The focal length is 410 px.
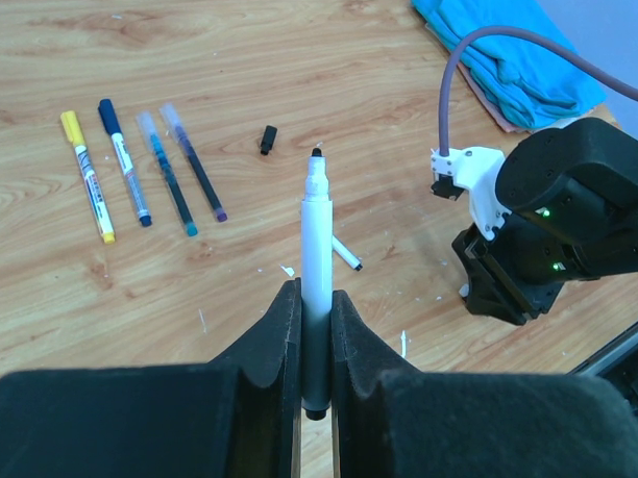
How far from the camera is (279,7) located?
0.537 metres

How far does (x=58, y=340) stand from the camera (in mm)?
324

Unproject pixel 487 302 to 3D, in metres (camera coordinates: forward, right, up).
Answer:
(0.403, 0.168, -0.063)

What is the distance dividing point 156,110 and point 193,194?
0.342ft

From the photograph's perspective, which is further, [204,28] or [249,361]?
[204,28]

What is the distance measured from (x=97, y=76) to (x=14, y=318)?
25.5 centimetres

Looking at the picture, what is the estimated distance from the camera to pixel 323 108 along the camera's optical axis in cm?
49.3

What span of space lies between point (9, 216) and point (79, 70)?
172mm

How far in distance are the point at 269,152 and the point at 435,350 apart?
0.273 meters

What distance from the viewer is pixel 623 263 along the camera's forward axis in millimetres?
263

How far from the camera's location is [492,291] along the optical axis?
1.231 feet

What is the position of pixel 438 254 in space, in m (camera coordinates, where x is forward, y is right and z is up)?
(0.460, 0.135, -0.018)

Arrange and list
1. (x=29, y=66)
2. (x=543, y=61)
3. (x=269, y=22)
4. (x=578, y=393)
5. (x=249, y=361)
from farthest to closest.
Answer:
(x=543, y=61) > (x=269, y=22) > (x=29, y=66) > (x=249, y=361) > (x=578, y=393)

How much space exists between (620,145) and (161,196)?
365mm

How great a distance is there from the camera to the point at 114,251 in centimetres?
36.2

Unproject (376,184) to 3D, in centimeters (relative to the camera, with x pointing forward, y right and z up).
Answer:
(47.3, 6.7, 6.3)

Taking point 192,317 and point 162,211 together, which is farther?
point 162,211

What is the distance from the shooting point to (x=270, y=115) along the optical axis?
1.532 feet

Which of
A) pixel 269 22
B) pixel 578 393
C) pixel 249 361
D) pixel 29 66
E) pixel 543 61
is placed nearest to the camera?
pixel 578 393

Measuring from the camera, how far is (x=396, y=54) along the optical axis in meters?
0.568

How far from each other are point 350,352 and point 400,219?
39.1 centimetres

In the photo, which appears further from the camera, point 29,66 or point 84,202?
point 29,66

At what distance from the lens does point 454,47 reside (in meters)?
0.589
